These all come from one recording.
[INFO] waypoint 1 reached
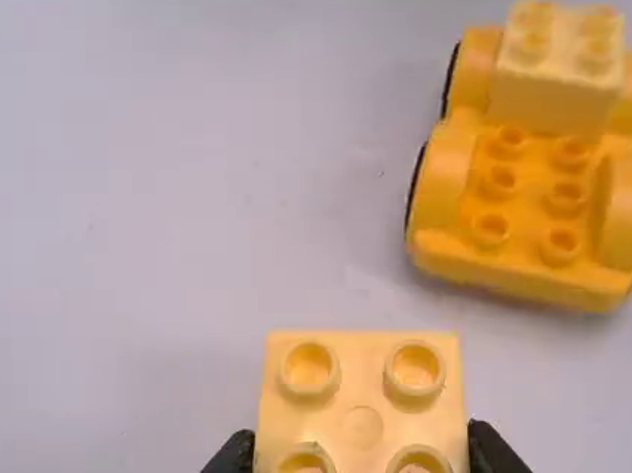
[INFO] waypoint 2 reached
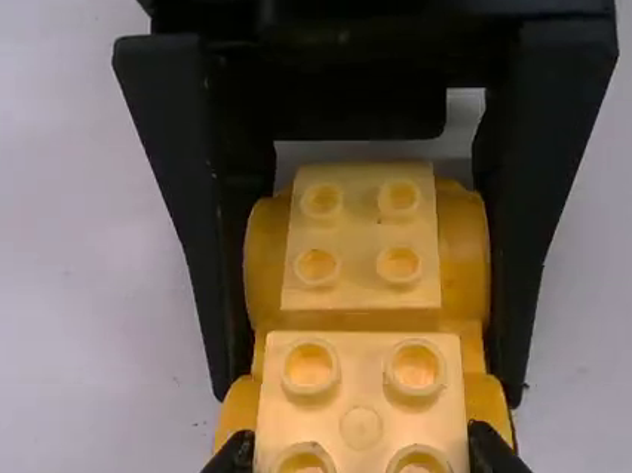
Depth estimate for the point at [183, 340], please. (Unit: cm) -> approximately 16.0 cm
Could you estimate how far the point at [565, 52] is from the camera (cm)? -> approximately 10.5 cm
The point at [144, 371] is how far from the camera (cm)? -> approximately 15.7 cm
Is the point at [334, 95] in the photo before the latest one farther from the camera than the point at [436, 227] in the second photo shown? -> yes
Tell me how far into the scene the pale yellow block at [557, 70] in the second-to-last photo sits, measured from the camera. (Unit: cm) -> approximately 14.2 cm
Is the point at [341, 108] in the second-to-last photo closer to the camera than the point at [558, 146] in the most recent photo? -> no
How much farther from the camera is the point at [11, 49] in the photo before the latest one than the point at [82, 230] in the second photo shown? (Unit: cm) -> 4.5 cm
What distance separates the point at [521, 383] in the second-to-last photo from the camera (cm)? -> approximately 13.3 cm
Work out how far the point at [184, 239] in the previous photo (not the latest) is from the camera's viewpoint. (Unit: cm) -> approximately 16.7 cm
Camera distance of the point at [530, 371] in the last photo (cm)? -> approximately 14.1 cm
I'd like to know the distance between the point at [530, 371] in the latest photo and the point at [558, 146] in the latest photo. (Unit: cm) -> approximately 6.1 cm
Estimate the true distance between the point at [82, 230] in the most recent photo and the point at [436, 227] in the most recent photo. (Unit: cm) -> approximately 11.9 cm
